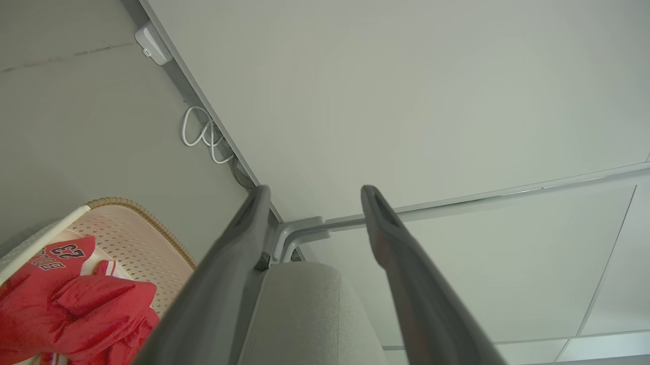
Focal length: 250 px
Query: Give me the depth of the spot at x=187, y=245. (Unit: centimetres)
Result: That's 61.5 cm.
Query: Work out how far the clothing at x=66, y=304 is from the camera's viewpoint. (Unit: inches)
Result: 11.1 in.
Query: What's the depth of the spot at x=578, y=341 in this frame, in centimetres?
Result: Around 117.0 cm.
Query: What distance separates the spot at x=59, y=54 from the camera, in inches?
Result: Close to 16.8 in.
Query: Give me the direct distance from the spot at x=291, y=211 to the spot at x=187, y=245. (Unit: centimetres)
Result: Roughly 38.5 cm in a straight line.
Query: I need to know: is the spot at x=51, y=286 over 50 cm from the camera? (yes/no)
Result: No.
